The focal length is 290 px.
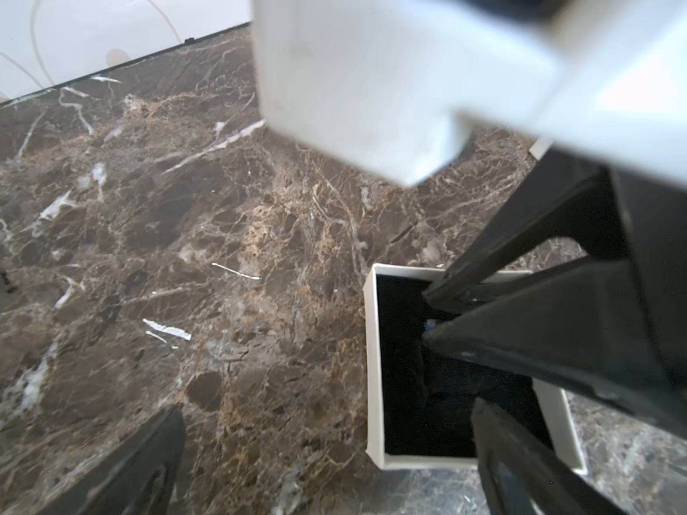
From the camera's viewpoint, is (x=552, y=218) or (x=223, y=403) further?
(x=223, y=403)

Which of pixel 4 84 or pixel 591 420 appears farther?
pixel 4 84

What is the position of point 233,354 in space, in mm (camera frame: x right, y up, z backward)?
(-54, -44, -139)

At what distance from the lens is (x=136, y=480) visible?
7.0cm

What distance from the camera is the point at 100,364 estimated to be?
0.131 meters

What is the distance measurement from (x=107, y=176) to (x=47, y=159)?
1.63 inches

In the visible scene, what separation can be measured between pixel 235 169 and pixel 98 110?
10.7 cm

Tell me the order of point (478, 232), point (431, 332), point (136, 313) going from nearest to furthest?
point (431, 332), point (136, 313), point (478, 232)

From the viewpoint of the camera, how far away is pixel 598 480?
0.445 feet

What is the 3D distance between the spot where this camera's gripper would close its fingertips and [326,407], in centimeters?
4.2

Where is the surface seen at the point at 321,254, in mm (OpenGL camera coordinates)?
(-13, 1, -163)

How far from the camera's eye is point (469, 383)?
12.4cm

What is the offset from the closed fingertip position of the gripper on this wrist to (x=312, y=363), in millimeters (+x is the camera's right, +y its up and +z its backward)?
(-10, 1, -46)

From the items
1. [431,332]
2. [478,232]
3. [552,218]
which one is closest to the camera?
[552,218]

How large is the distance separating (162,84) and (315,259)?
169 mm

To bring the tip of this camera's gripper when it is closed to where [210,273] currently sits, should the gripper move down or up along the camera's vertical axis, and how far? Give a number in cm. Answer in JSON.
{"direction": "up", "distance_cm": 4.2}

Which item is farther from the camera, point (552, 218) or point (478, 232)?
point (478, 232)

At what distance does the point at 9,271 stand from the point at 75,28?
180mm

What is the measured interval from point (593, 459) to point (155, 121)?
11.79 inches

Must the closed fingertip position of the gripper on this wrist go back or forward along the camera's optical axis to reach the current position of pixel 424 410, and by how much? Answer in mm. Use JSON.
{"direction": "forward", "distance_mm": 23}

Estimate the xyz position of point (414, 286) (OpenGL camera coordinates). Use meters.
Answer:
(0.032, -0.012, -0.134)

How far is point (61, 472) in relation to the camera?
0.115m

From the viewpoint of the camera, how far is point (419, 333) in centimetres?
12.9

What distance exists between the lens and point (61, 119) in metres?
0.181

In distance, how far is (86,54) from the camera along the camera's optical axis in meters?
0.217

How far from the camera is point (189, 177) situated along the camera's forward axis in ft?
0.569

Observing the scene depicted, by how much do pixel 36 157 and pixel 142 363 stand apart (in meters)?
0.147
